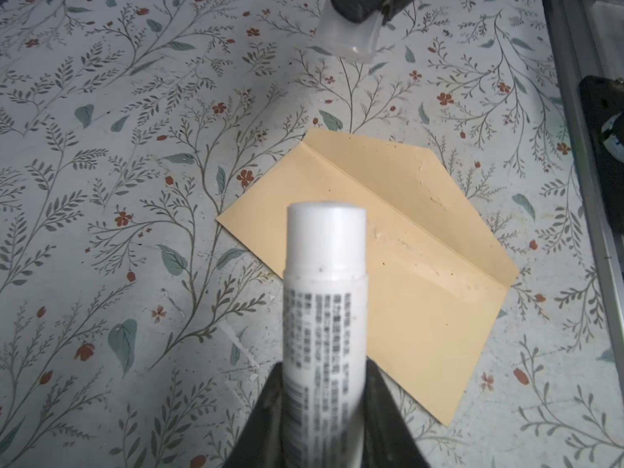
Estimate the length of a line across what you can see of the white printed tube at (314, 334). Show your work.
True span ≈ 2.2 cm
Edge pixels: (283, 334), (365, 335)
Apparent span = √((365 − 283)² + (335 − 334)²) = 82 px
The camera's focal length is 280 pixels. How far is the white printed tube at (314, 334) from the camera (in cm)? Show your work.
Depth = focal length × true span ÷ apparent span = 280 × 2.2 ÷ 82 = 7.5 cm
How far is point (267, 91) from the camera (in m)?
0.31
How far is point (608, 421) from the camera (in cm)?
19.0
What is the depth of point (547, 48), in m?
0.37
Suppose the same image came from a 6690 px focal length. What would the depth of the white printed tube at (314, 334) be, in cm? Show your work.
Depth = focal length × true span ÷ apparent span = 6690 × 2.2 ÷ 82 = 179.5 cm
